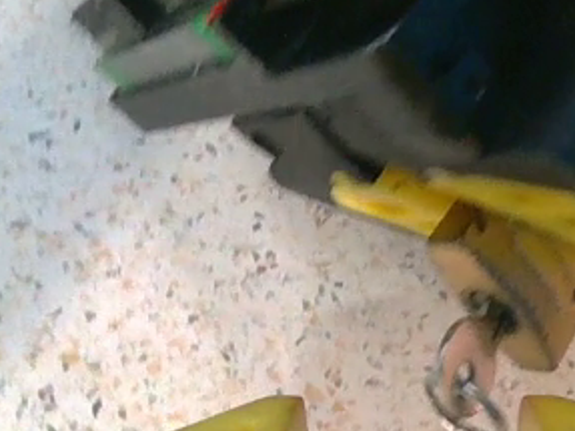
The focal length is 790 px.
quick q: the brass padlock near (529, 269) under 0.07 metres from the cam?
nope

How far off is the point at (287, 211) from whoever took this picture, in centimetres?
21.3 centimetres

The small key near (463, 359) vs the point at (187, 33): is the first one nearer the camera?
nope

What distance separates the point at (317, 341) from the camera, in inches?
7.5 inches

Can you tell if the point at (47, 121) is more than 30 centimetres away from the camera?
nope

